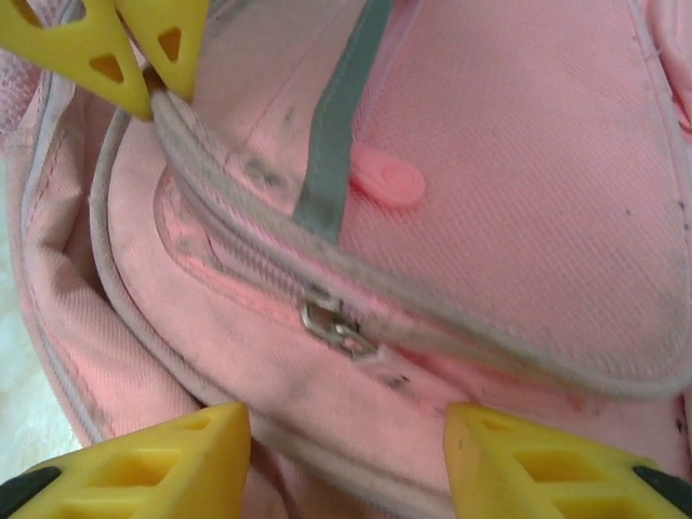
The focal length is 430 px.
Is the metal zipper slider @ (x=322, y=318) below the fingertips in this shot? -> no
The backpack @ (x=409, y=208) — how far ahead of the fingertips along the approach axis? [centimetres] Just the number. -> 3.8
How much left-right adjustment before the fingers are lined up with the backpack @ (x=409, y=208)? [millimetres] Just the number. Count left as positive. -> -16
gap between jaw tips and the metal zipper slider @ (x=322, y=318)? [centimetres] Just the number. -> 2.6
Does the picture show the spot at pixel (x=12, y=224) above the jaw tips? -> yes
